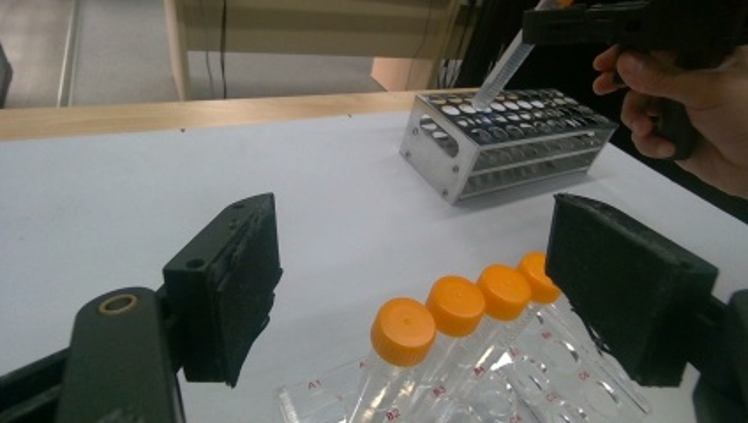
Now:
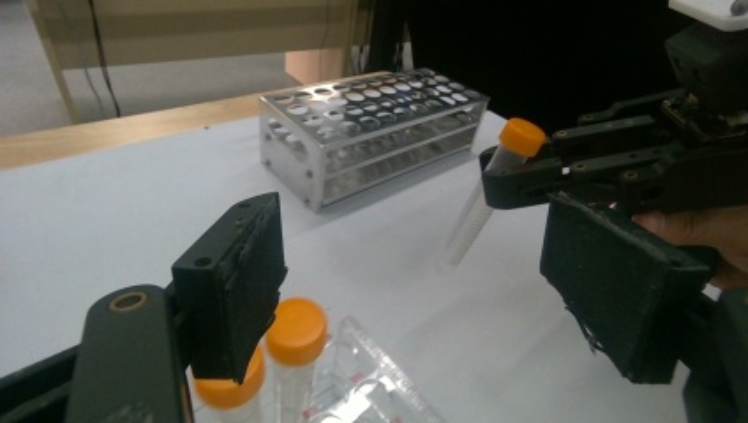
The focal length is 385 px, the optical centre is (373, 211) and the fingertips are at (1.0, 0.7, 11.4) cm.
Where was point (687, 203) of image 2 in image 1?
out of view
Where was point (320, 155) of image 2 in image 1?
[474, 153]
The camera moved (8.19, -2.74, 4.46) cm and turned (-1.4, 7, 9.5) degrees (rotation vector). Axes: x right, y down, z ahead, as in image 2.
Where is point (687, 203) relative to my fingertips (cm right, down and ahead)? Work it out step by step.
In image 1: out of view, so can't triangulate
Depth by eye ~ 17.2 cm
Right of the camera ~ 14.2 cm
Down from the camera ~ -0.4 cm
From the fingertips = (right, down, depth) - fingertips = (14.2, -0.4, 17.2) - (1.0, 0.7, 11.4) = (13.2, -1.1, 5.8) cm
If I closed now, would that point be between the fingertips? no
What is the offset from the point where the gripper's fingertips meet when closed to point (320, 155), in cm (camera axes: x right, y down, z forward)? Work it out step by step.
In image 1: (474, 153)
Lens distortion: small
With the camera's turn undone = (474, 153) rotated by (1.4, -7, -9.5) degrees = (414, 133)
Shift in x = 414 - 320 = 94 px
Pixels from centre = 414 - 373 = 41 px
Depth = (focal length * move right - pixels from centre * move ahead) / shift = (385 * 8.19 - 41 * 4.46) / 94 = (3153.15 - 182.86) / 94 = 2970.29 / 94 = 31.6 cm
Right of the camera = (x - centre x) * depth / focal length = (320 - 373) * 31.6 / 385 = -4.4 cm
Down from the camera = (y - centre y) * depth / focal length = (155 - 211) * 31.6 / 385 = -4.6 cm
From the fingertips = (right, down, depth) - fingertips = (-4.4, -4.6, 31.6) - (1.0, 0.7, 11.4) = (-5.4, -5.3, 20.2) cm
If I closed now, would that point be between the fingertips? no
